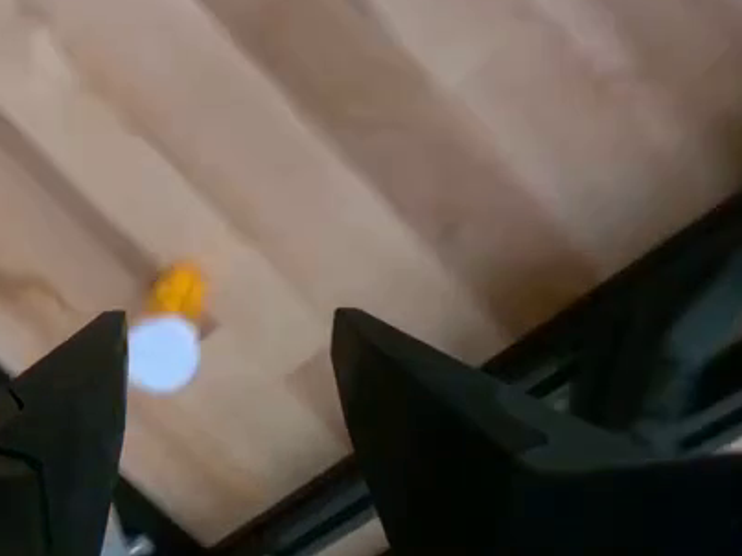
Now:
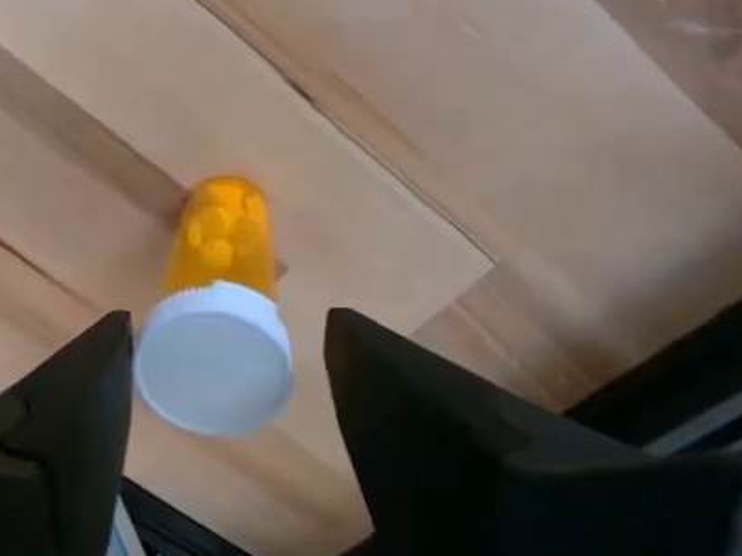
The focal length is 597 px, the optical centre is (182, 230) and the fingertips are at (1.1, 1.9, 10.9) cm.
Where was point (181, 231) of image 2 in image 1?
[155, 293]
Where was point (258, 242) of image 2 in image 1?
[201, 305]
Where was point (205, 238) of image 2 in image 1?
[168, 298]
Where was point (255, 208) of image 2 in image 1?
[199, 284]
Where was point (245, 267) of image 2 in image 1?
[192, 321]
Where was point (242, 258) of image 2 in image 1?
[190, 314]
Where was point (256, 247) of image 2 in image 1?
[199, 309]
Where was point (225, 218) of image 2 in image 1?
[179, 286]
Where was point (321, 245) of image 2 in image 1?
[237, 313]
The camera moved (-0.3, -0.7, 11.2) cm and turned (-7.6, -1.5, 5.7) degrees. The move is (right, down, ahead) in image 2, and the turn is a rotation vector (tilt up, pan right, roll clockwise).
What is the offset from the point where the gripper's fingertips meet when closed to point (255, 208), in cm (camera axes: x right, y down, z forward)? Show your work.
Match in image 1: (199, 284)
Lens distortion: small
Corrected for the turn = (199, 284) rotated by (7.6, 1.5, -5.7) degrees = (216, 202)
Disparity in x = 216 − 255 = -39 px
Pixels from centre = 216 − 182 = 34 px
Depth = (focal length × move right − pixels from centre × move ahead) / disparity = (597 × (-0.3) − 34 × 11.2) / (-39) = (-179.1 − 380.8) / (-39) = -559.9 / (-39) = 14.4 cm
Right of the camera = (x − centre x) × depth / focal length = (255 − 182) × 14.4 / 597 = 1.8 cm
Down from the camera = (y − centre y) × depth / focal length = (208 − 230) × 14.4 / 597 = -0.5 cm
Offset = (right, down, depth) − fingertips = (1.8, -0.5, 14.4) − (1.1, 1.9, 10.9) = (0.7, -2.4, 3.5) cm
Is that point where the fingertips would close? no
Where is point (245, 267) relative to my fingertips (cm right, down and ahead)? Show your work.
Match in image 1: (192, 321)
Lens distortion: small, but the point shifts too little to triangulate reliably
Estimated depth ≈ 10.8 cm
Right of the camera = (x − centre x) × depth / focal length = (245 − 182) × 10.8 / 597 = 1.1 cm
Down from the camera = (y − centre y) × depth / focal length = (267 − 230) × 10.8 / 597 = 0.7 cm
Offset = (right, down, depth) − fingertips = (1.1, 0.7, 10.8) − (1.1, 1.9, 10.9) = (0.0, -1.2, -0.1) cm
Is that point where the fingertips would close? maybe
